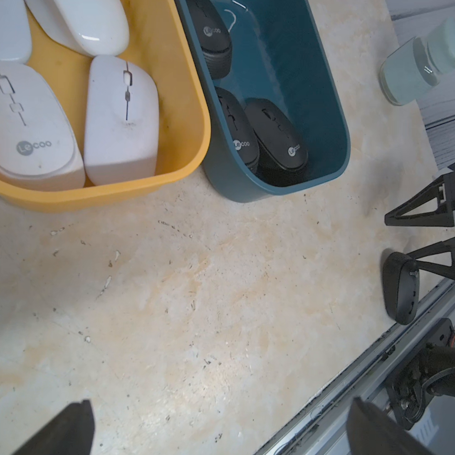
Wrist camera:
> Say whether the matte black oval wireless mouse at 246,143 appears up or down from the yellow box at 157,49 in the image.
down
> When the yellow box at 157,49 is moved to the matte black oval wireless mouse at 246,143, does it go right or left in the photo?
right
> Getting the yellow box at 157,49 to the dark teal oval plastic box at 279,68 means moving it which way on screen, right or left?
right
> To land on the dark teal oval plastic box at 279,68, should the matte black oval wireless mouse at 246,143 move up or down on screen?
up
